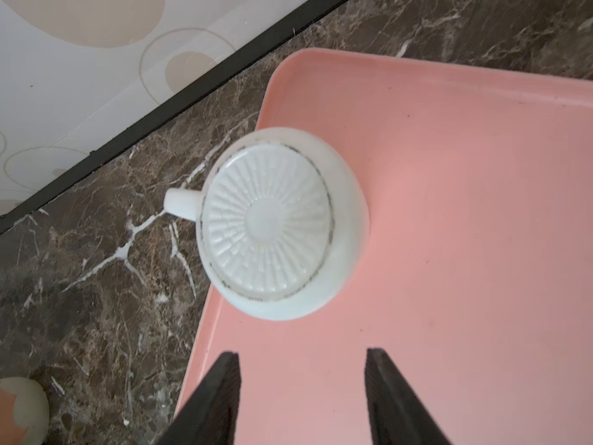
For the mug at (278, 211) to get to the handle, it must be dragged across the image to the left.
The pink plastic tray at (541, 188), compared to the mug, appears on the right side in the image.
